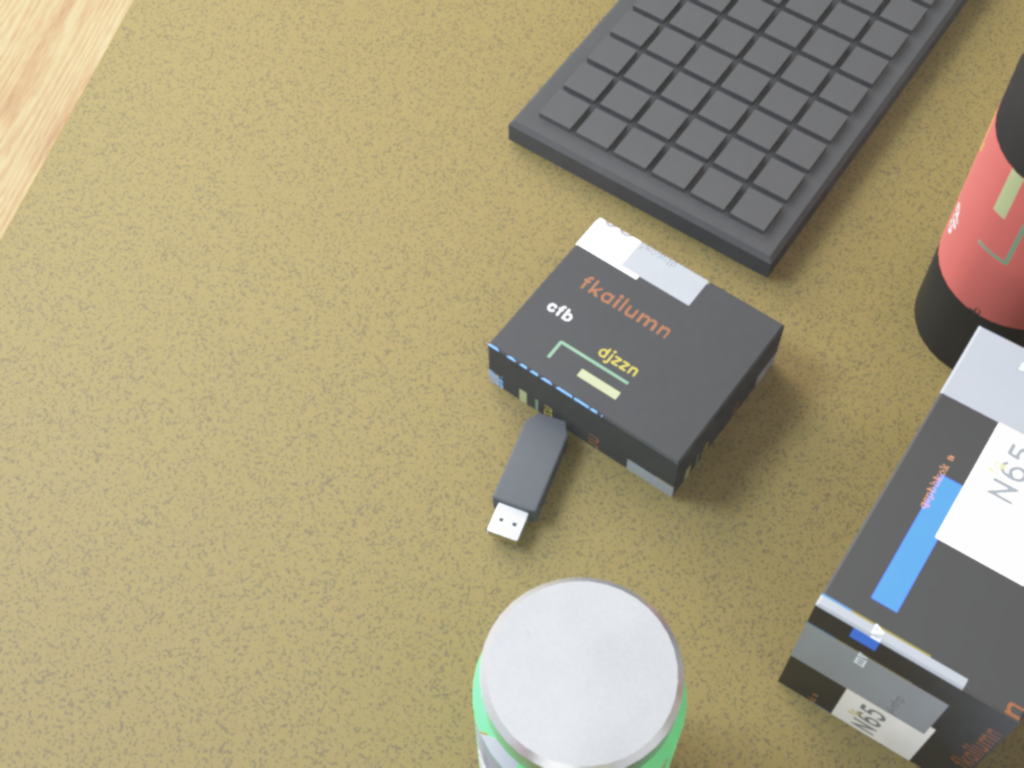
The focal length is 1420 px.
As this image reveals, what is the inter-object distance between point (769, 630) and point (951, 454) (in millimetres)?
97

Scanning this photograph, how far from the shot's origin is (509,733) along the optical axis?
0.389 metres

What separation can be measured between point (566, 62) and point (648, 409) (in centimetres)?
18.6

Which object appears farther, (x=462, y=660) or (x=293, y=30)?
(x=293, y=30)

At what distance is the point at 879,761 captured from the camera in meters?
0.491

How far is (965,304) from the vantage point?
536 millimetres

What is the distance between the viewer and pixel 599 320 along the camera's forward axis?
547 mm

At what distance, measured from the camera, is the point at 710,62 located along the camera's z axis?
0.627m

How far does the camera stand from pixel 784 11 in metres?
0.646

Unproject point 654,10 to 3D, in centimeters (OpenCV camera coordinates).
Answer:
(6.4, -16.9, 64.3)

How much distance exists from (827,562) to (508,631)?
172 mm

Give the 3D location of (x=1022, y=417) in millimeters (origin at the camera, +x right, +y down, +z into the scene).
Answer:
(169, 11, 471)

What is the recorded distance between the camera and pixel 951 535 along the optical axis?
17.71 inches

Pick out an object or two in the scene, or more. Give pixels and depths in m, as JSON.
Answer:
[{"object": "jar", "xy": [579, 681], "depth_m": 0.396}, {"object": "plug", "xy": [528, 476], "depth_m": 0.535}]

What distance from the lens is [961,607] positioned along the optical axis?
0.438 m

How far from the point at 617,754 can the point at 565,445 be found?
0.177m

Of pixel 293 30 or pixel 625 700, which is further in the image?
pixel 293 30

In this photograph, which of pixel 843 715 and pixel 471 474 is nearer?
pixel 843 715
